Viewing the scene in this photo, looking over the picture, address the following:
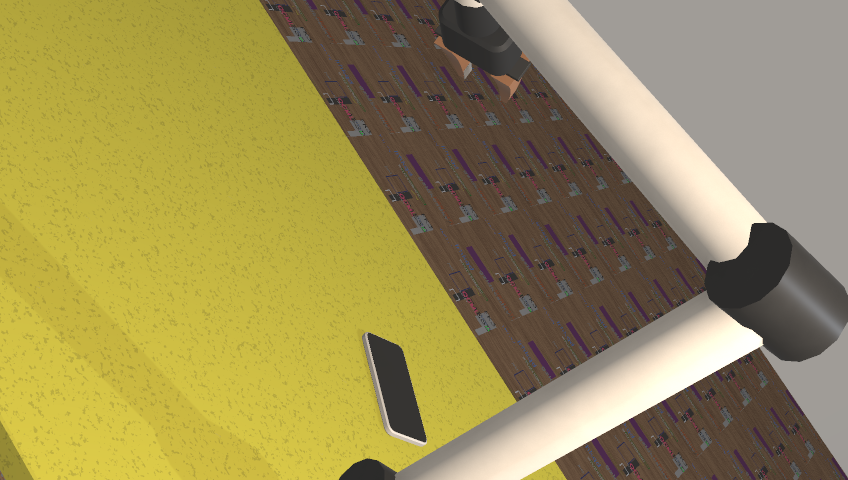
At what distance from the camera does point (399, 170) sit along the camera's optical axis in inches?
154.68

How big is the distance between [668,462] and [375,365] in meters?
2.89

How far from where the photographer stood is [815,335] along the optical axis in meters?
0.99

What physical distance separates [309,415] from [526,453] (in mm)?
347

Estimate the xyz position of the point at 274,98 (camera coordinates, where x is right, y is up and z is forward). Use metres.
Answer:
(-0.197, 0.186, 1.727)

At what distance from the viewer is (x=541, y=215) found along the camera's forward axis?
462.4 centimetres

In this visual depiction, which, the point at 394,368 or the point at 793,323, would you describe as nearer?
the point at 793,323

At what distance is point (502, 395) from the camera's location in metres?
1.74

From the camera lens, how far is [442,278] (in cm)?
373.2

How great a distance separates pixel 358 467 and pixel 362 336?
35.9cm

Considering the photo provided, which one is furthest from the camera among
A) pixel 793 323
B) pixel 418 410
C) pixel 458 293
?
pixel 458 293

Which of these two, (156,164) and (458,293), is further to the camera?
(458,293)

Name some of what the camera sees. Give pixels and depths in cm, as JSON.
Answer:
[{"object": "phone", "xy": [394, 390], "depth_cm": 151.8}]

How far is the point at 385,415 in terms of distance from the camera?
4.840 feet

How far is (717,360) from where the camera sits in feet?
3.34

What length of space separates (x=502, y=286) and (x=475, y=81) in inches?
45.17

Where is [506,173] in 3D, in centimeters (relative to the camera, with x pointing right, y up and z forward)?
(28.9, 23.3, 459.7)

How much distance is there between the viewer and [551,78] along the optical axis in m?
1.12
